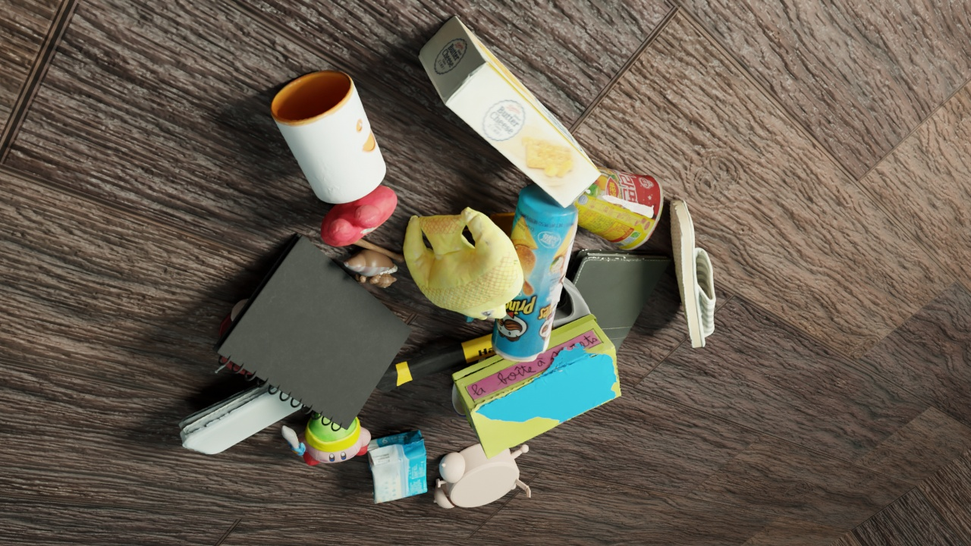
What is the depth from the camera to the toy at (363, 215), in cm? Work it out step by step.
Opposite edges: (322, 239), (394, 191)
True size across the view ≈ 9.2 cm
Size in pixels = √((394 − 322)² + (239 − 191)²) = 87 px
Focal length ≈ 700 px
Depth = focal length × true size ÷ size in pixels = 700 × 9.2 ÷ 87 = 74.0 cm
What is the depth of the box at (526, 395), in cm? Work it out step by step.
Opposite edges: (466, 416), (615, 348)
True size across the view ≈ 23.1 cm
Size in pixels = √((615 − 466)² + (416 − 348)²) = 164 px
Depth = focal length × true size ÷ size in pixels = 700 × 23.1 ÷ 164 = 98.6 cm
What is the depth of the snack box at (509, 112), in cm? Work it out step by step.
Opposite edges: (429, 39), (581, 194)
True size across the view ≈ 22.7 cm
Size in pixels = √((581 − 429)² + (194 − 39)²) = 217 px
Depth = focal length × true size ÷ size in pixels = 700 × 22.7 ÷ 217 = 73.2 cm
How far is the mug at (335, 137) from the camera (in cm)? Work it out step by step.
Opposite edges: (301, 76), (362, 198)
True size across the view ≈ 13.5 cm
Size in pixels = √((362 − 301)² + (198 − 76)²) = 136 px
Depth = focal length × true size ÷ size in pixels = 700 × 13.5 ÷ 136 = 69.5 cm
